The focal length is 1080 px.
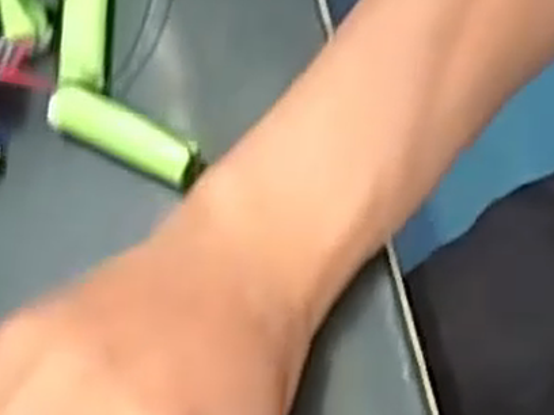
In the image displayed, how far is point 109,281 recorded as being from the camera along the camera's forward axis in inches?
10.82

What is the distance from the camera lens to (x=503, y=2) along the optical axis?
322 millimetres

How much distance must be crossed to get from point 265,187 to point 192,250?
0.028 metres

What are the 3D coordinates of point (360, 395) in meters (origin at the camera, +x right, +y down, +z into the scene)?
(0.025, 0.056, 0.327)

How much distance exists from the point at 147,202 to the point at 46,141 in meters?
0.039

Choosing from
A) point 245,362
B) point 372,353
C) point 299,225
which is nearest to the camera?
point 245,362

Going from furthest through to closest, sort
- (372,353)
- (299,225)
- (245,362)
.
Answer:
(372,353), (299,225), (245,362)

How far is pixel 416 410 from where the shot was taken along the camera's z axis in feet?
1.072

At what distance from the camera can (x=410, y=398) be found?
1.073 feet

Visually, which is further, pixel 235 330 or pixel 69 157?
pixel 69 157

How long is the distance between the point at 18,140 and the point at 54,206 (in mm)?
25

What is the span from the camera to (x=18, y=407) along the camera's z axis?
24.2 cm

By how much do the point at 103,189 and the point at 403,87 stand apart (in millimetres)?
104

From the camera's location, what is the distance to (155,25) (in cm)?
37.5

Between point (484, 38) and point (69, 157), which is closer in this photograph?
point (484, 38)

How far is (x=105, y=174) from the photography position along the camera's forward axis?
1.164 ft

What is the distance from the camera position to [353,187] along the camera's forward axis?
0.306m

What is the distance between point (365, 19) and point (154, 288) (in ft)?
0.373

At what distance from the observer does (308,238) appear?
0.298 metres

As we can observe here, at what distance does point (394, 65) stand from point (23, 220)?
0.129 meters

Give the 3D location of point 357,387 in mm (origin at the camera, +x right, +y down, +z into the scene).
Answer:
(24, 54, 327)

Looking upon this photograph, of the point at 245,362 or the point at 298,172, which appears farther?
the point at 298,172

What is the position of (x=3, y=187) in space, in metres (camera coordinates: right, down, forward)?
(-0.087, -0.007, 0.355)
